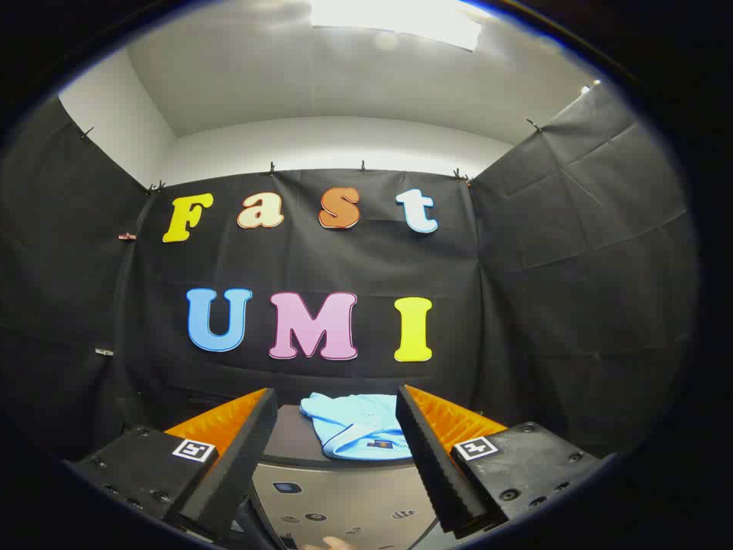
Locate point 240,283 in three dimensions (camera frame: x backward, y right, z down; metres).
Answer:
(-0.966, -0.534, 0.035)

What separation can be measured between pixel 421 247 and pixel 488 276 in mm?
339

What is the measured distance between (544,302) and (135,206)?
6.991 feet

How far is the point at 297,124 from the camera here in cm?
195.2

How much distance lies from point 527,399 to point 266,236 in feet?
4.317

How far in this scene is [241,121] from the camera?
1.859m

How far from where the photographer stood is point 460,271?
1082 millimetres

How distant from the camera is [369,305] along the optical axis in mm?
989

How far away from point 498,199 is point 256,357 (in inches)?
52.14

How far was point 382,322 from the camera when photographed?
0.968 meters

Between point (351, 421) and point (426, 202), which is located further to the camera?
point (426, 202)

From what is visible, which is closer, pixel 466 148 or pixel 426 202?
pixel 426 202

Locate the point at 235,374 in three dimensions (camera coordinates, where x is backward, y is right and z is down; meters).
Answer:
(-0.824, -0.514, 0.456)

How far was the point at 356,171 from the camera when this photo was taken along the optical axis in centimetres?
125.6

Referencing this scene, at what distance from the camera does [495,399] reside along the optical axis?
76.7 centimetres

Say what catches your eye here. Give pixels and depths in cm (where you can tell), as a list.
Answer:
- folded light blue garment [360, 428]: 34.6 cm
- washing machine [340, 504]
- dark counter [291, 439]: 35.4 cm

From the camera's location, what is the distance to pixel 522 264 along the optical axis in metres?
0.852

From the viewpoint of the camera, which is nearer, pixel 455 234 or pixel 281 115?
pixel 455 234
